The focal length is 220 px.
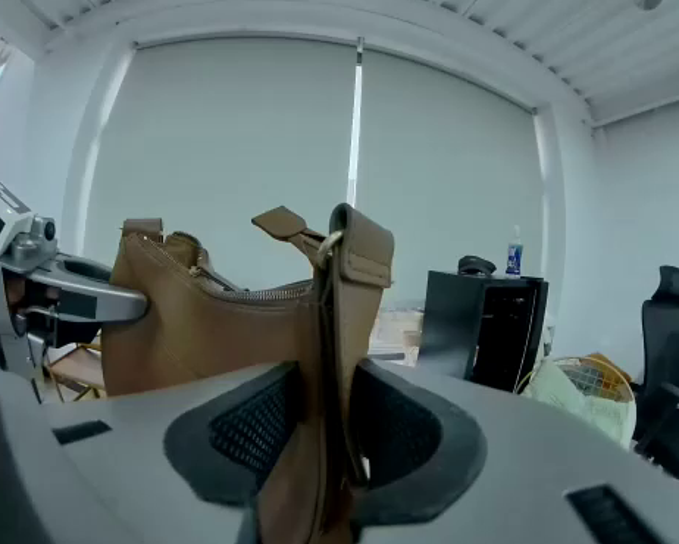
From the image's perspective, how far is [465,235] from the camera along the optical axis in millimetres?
1400

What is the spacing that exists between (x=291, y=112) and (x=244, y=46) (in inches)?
26.48

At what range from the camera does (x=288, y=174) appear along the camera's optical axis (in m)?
1.156

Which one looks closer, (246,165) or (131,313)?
(131,313)

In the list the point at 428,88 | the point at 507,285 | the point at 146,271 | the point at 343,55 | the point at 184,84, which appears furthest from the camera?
the point at 428,88

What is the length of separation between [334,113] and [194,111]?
0.883 meters

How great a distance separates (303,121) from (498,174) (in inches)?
59.10

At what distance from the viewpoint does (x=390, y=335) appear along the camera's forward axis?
1649mm

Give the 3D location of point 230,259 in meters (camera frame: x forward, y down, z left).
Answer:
(1.158, -0.062, 0.614)

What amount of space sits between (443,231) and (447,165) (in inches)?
18.21

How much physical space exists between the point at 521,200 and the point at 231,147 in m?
2.177

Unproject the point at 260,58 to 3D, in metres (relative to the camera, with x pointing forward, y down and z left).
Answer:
(1.004, -1.387, 0.511)

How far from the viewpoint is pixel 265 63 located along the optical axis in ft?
3.337

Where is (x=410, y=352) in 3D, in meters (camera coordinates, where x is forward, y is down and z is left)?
(1.274, 0.483, -0.424)

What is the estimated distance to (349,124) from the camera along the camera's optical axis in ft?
3.855

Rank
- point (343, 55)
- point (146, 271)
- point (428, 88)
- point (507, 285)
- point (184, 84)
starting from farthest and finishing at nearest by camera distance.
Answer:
point (428, 88) → point (343, 55) → point (184, 84) → point (507, 285) → point (146, 271)

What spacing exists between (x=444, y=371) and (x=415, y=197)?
99.0 cm

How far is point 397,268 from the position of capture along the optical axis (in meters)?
1.334

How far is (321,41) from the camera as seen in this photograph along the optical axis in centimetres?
105.2

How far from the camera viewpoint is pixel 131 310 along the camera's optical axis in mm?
152

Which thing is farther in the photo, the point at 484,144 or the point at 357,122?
the point at 484,144

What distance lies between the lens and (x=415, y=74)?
1198 millimetres

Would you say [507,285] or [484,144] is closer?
[507,285]
